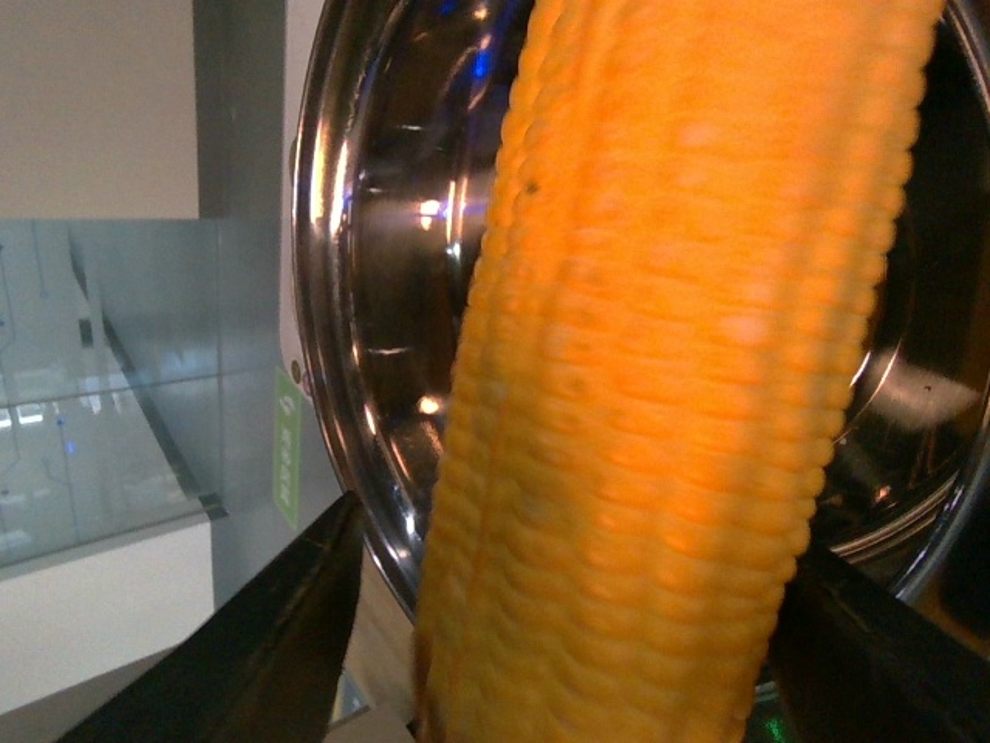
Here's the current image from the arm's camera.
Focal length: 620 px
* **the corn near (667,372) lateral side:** Right.
